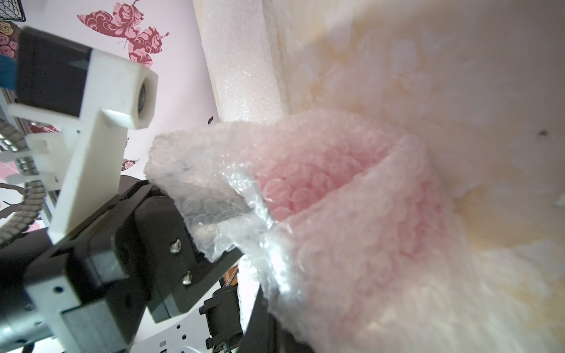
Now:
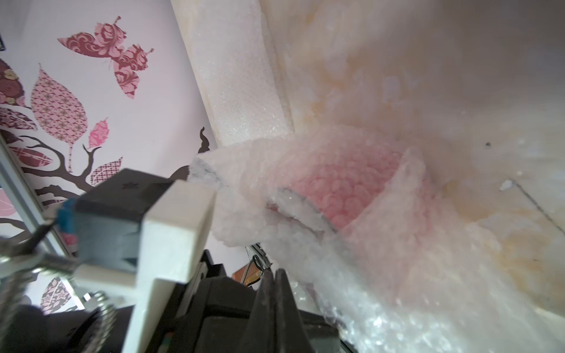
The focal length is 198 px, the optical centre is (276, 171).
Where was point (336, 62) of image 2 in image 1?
[339, 29]
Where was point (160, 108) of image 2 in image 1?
[170, 92]
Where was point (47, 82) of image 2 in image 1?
hidden
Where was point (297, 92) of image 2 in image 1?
[296, 71]
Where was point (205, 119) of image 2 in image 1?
[213, 108]
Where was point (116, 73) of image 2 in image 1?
[130, 54]
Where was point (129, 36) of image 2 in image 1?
[146, 18]
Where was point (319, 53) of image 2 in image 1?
[321, 20]
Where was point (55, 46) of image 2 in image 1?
[74, 22]
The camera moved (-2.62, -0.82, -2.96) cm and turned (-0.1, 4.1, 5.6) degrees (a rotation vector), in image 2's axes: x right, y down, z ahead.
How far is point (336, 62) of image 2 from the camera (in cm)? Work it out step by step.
Match in image 1: (339, 29)
Lens distortion: small, but non-square pixels can throw off triangulation
Estimated depth ≈ 16.5 cm
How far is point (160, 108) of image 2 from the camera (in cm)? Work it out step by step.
Match in image 1: (170, 92)
Lens distortion: small, but non-square pixels can throw off triangulation
Estimated depth ≈ 57.1 cm
